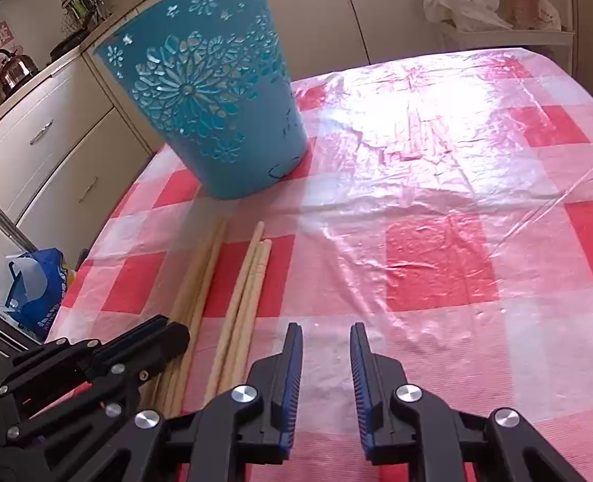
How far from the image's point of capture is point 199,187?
11.22 inches

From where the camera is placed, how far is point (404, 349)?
127mm

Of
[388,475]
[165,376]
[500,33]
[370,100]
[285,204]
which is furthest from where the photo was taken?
[500,33]

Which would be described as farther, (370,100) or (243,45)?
(370,100)

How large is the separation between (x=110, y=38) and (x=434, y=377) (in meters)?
0.243

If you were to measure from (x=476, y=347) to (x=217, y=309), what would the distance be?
0.141 metres

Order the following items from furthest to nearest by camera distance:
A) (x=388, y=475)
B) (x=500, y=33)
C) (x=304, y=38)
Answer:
(x=304, y=38) → (x=500, y=33) → (x=388, y=475)

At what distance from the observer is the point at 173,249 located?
0.239 meters

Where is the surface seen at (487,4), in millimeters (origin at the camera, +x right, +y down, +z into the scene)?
(439, -588, 503)

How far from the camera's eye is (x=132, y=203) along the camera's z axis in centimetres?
32.3

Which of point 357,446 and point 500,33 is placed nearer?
point 357,446

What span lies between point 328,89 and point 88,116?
1.299 meters

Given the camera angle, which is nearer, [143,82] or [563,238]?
[563,238]

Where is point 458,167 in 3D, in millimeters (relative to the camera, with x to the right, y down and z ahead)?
(103, -49, 183)

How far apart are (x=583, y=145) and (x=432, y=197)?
0.133 meters

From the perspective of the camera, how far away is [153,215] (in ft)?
0.937

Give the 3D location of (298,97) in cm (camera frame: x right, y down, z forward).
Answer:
(0.0, -16.4, 33.8)

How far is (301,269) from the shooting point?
0.180 meters

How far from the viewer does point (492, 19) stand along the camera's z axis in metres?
0.518

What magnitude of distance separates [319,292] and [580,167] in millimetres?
189

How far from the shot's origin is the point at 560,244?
12.2 centimetres

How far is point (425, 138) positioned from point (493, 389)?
0.180 metres

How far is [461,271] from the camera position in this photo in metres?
0.140
